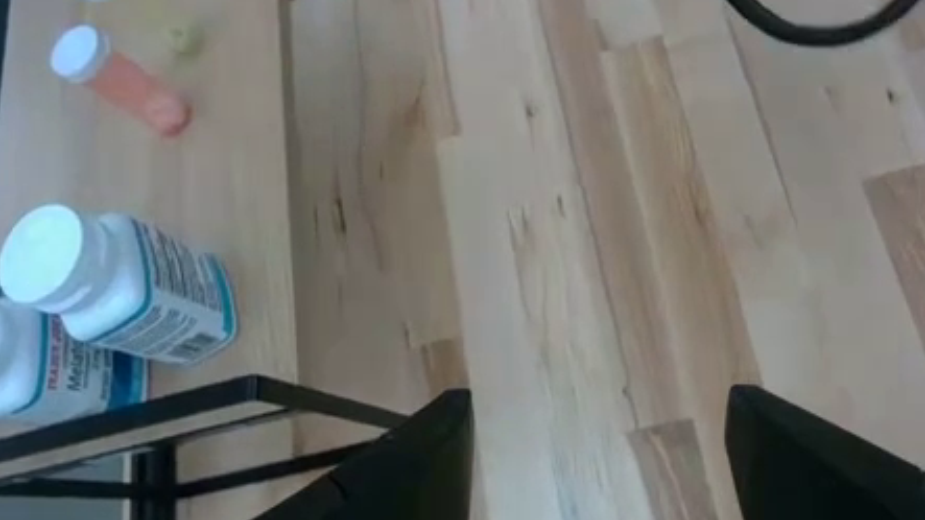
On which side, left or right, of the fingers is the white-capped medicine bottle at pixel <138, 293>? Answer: Left
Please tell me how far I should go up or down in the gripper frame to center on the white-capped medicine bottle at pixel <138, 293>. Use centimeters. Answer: 3.2 centimeters down
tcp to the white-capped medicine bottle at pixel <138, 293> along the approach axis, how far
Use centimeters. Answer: Approximately 15.1 centimeters
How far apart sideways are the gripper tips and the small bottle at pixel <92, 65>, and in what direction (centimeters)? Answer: 21.8 centimeters left
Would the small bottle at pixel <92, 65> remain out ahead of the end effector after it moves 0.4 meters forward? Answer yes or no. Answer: No
